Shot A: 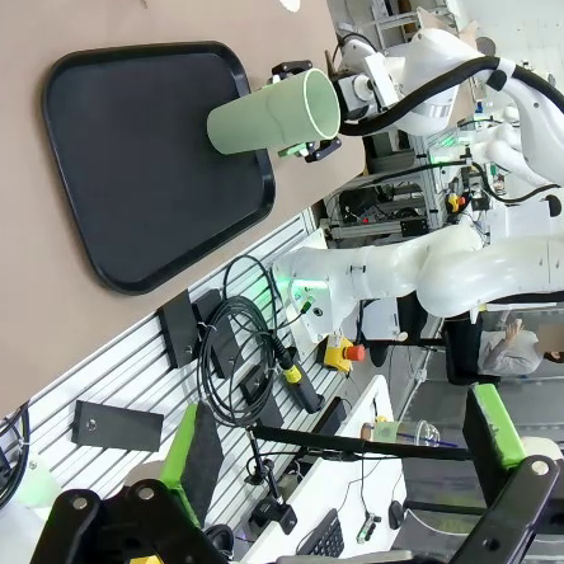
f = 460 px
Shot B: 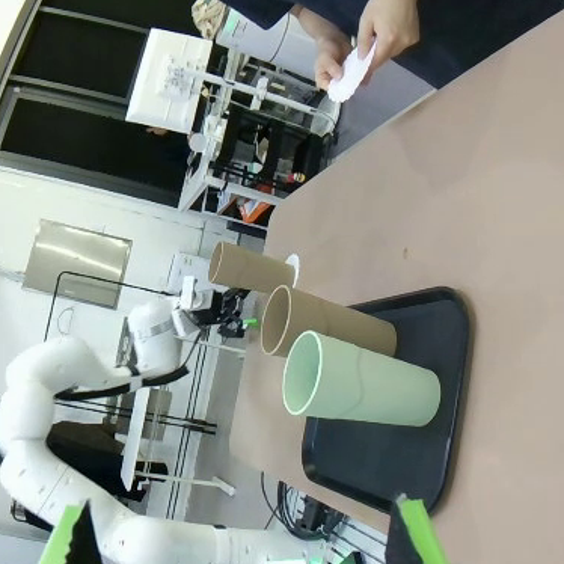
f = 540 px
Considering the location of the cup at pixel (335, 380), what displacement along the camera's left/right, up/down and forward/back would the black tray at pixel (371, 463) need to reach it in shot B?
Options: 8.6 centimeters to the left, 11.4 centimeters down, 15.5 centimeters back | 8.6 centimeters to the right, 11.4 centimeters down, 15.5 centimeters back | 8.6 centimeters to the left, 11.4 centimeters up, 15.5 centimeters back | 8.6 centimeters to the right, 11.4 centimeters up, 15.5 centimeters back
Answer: 8.6 centimeters to the left, 11.4 centimeters up, 15.5 centimeters back
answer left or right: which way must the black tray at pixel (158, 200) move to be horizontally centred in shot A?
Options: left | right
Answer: right
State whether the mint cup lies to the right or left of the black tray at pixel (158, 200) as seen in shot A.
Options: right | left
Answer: right
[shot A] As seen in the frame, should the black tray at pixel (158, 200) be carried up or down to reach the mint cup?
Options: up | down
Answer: up
